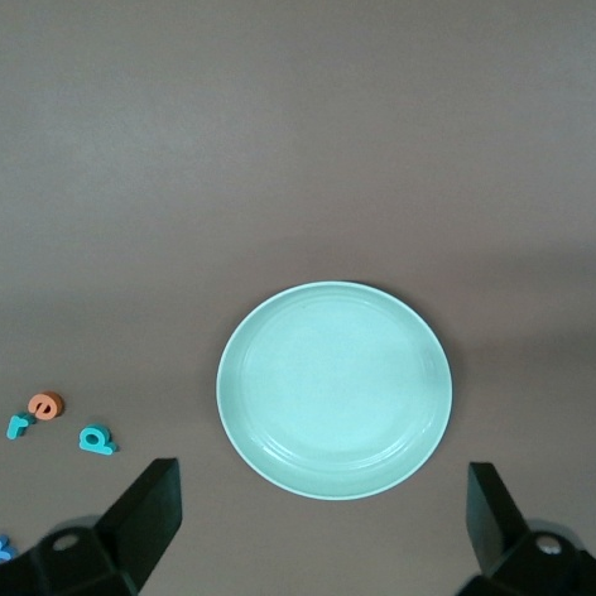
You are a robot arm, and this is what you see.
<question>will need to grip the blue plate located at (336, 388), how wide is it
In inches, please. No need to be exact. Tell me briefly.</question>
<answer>It's about 8 in across.</answer>
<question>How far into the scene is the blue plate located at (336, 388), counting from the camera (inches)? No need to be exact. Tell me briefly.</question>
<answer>The camera is 17 in from the blue plate located at (336, 388).</answer>
